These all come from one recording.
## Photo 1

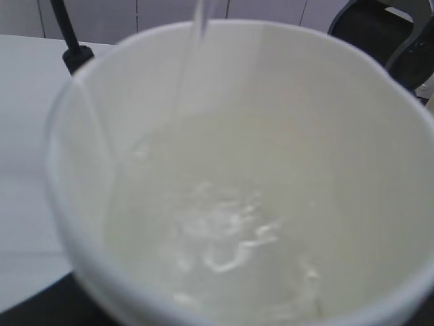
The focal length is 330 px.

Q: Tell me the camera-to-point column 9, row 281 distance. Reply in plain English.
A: It's 27.0cm away.
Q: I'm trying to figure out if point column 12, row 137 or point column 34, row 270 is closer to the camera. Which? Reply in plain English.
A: That would be point column 34, row 270.
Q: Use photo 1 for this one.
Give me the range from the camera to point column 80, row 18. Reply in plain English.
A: It's about 121.3cm away.
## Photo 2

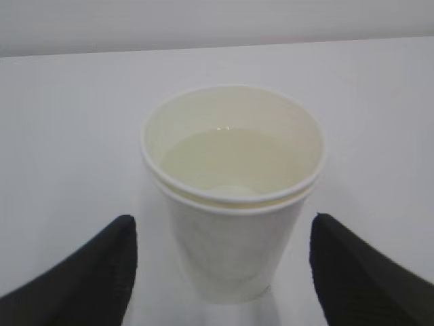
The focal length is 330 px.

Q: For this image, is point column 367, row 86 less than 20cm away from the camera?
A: nope
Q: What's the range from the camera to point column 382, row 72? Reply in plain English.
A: It's 36.7cm away.
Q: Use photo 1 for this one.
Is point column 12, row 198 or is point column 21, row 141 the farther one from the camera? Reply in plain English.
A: Point column 21, row 141 is further.
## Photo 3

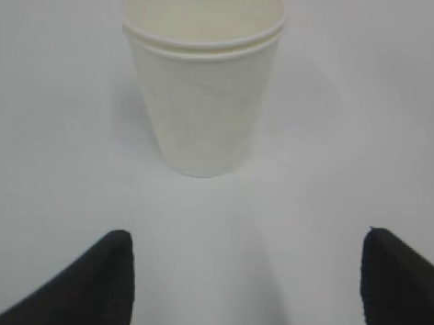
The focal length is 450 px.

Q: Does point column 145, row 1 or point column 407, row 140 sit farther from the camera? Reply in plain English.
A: The more distant is point column 407, row 140.
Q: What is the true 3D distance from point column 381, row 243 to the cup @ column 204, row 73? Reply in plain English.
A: About 10.5cm, straight-line.
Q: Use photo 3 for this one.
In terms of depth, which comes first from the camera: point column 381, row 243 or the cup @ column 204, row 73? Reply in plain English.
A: Looks like point column 381, row 243.
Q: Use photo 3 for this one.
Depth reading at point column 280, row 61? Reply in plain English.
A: Around 31.3cm.
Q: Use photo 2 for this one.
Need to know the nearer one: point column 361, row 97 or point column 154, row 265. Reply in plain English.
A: Looks like point column 154, row 265.
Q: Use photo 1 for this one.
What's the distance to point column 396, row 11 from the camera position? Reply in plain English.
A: It's roughly 27.7cm from the lens.
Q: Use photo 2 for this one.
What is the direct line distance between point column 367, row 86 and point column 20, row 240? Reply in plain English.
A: Somewhere around 32.8cm.
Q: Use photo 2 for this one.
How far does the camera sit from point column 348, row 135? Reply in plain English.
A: Looks like 28.0cm.
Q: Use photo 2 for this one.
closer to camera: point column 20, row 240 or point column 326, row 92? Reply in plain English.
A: Point column 20, row 240 is the nearer one.
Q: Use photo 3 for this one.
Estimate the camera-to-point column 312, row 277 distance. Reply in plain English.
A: It's 19.9cm away.
